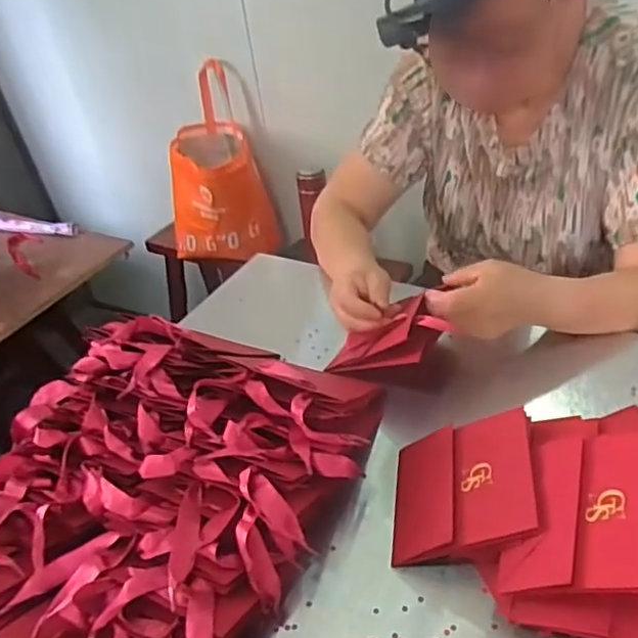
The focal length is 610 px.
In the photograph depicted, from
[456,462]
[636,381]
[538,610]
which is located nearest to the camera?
[538,610]

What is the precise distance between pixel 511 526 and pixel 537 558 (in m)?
0.036

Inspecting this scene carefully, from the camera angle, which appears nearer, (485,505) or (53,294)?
(485,505)

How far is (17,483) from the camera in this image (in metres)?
0.572

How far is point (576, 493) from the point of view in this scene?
0.471 m

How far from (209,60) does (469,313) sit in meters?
1.140

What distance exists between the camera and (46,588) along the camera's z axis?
1.661ft

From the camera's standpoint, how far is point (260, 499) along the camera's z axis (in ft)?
1.674

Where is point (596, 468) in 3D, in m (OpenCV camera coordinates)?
(0.230, 0.125, 0.478)

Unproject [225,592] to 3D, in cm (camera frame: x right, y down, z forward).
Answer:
(-7.6, 22.3, 47.2)

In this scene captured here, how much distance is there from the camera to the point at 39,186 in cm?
226.5

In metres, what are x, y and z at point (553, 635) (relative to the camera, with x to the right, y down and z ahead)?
(0.190, 0.256, 0.447)

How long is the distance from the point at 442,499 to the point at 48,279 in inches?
51.34

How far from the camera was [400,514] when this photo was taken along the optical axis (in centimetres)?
56.1

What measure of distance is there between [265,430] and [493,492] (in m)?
0.219

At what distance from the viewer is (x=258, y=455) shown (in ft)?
1.806

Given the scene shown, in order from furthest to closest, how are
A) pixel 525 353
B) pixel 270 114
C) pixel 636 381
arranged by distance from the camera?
pixel 270 114 → pixel 525 353 → pixel 636 381

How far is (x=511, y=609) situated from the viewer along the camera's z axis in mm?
468

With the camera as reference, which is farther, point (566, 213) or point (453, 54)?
point (566, 213)

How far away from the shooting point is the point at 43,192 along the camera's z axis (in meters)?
2.279

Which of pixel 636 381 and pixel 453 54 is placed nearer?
pixel 636 381

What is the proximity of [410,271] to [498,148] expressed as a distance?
559 mm

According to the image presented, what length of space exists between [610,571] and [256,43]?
1383 millimetres
